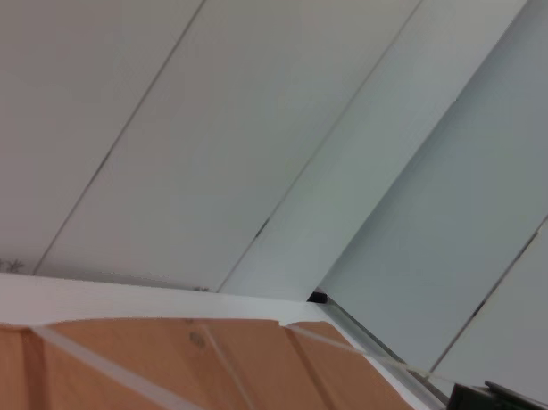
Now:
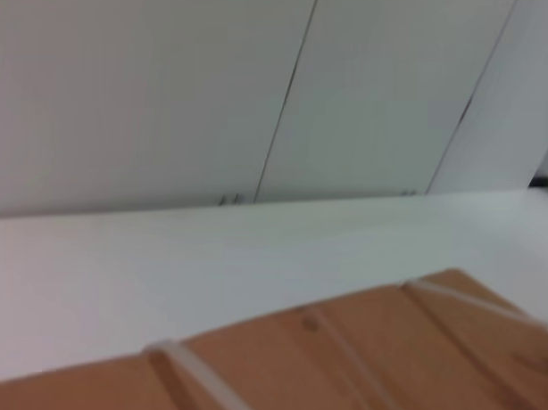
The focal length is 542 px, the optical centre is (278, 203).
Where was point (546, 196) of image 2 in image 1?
[321, 312]
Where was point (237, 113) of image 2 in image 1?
[40, 177]
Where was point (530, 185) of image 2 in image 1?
[309, 300]
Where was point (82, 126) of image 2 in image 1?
out of view
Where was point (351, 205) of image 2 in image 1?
[141, 292]
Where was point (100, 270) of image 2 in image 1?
out of view
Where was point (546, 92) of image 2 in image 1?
[336, 222]
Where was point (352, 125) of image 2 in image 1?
[161, 214]
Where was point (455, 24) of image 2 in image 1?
[272, 148]
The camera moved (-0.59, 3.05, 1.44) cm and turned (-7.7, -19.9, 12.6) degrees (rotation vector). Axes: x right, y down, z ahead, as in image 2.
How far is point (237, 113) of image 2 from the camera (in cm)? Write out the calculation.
In image 1: (40, 177)
Lens distortion: small
Corrected for the turn = (40, 177) rotated by (7.7, 19.9, -12.6) degrees = (232, 137)
Shift in y = 137 - 113 = 24 px
Pixels from centre = 137 - 203 = -66 px
Depth = (focal length * move down - pixels from centre * move ahead) / shift = (542 * 3.05 - (-66) * 1.44) / 24 = (1653.1 - (-95.04)) / 24 = 1748.14 / 24 = 72.8 cm
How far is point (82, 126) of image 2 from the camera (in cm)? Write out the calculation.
In image 1: out of view, so can't triangulate
Depth by eye ~ 62.7 cm
